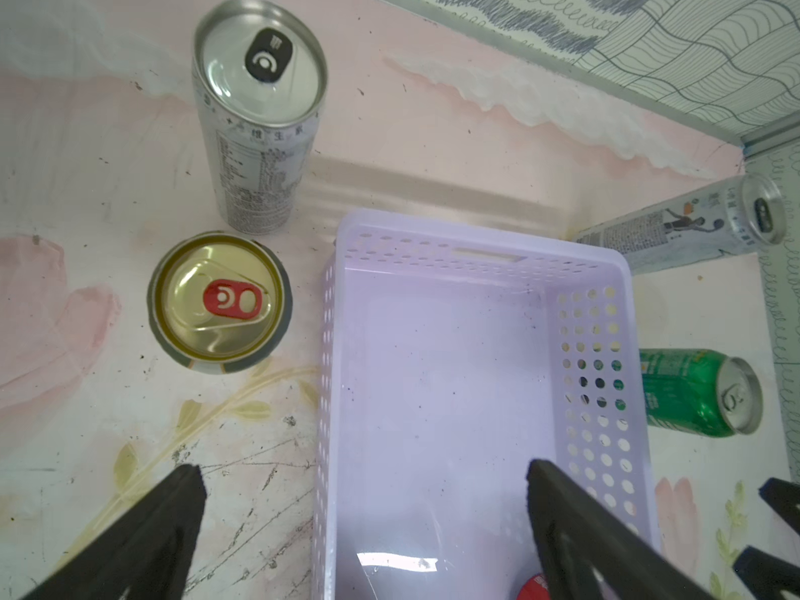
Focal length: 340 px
Query: how much do we shift the wrist sideways to center the fingers on the tall white-silver can at (259, 117)
Result: left 1.7 inches
Query: Are you pointing at the dark green-and-white can at (219, 304) closely enough that the miss is under 1.6 inches?
Result: no
Query: Vertically, in the gripper's view, how far is the tall white-silver can at (259, 117) from the jaws' center line?
Result: up 3.3 inches
Query: If we only count the gripper's forward direction, how far is the tall white-silver can at (259, 117) from the fingertips?
Result: around 3.6 inches
Query: In the approach direction, what's the distance between the fingertips and the dark green-and-white can at (219, 304)?
Result: around 2.7 inches
